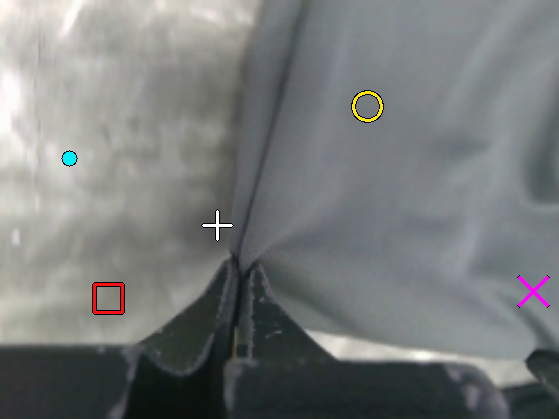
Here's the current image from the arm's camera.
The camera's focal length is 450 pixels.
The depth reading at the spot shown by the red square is 17.5 centimetres.
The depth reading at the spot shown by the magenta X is 24.7 centimetres.
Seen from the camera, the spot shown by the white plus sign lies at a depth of 18.6 centimetres.
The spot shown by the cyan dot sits 14.8 centimetres from the camera.
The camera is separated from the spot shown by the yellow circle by 18.6 centimetres.
